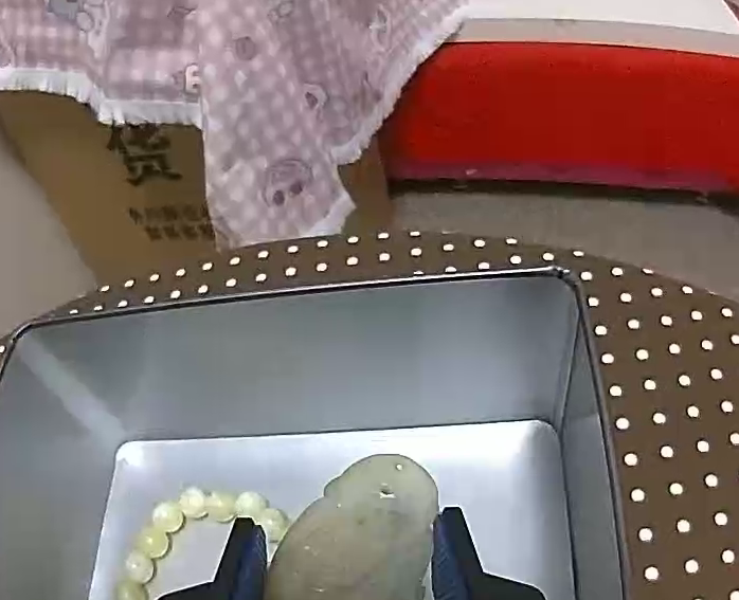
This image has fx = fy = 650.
[request] What's the camera depth reading for the spot at <7, 187>? Write numbers in words.
[reply] Eight hundred seventy-four millimetres
[request] Find the distance between the spot at <33, 344> and the spot at <133, 546>. Write numbers in words.
[reply] Sixty-nine millimetres
[request] how far is the spot at <684, 581> from the spot at <7, 187> in real life
Write numbers in words.
[reply] Nine hundred eighty-nine millimetres
[request] In this picture, how far from the camera is the spot at <133, 546>? Write numbers in words.
[reply] One hundred seventy-nine millimetres
[request] What's the distance to the spot at <385, 166> from the camera position? Write numbers in words.
[reply] One thousand two hundred fifty-nine millimetres
[request] In the actual world, the spot at <521, 186> is how far from the spot at <89, 175>? Write numbers in words.
[reply] Eight hundred thirty-one millimetres
